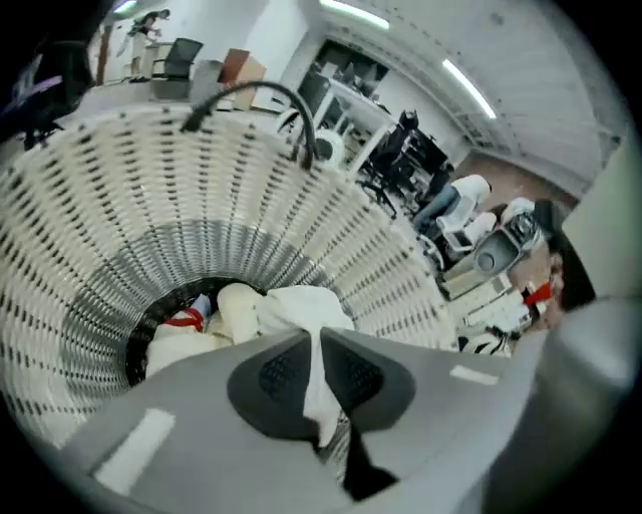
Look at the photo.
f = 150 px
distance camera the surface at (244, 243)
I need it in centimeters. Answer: 25.2 cm.
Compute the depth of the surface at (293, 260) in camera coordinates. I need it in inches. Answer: 10.8 in.
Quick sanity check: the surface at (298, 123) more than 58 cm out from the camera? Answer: Yes.
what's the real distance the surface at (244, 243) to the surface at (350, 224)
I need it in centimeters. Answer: 18.2 cm.
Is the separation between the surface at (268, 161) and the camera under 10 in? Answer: Yes.
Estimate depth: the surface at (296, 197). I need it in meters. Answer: 0.204 m.
